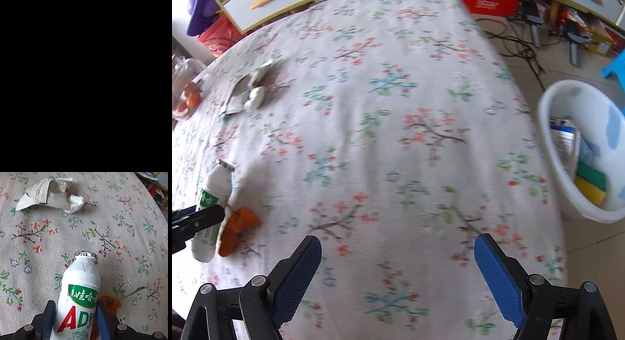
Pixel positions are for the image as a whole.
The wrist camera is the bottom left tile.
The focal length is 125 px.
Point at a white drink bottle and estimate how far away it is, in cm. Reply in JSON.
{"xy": [76, 318], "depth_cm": 8.8}
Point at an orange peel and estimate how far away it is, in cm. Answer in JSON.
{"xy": [109, 303], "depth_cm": 14.3}
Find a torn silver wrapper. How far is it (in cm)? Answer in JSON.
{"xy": [45, 194], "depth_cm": 14.5}
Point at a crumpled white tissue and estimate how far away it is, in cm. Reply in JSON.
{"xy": [76, 203], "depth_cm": 17.0}
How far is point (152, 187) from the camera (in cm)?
81.9
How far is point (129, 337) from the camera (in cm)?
6.3
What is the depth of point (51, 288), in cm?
14.4
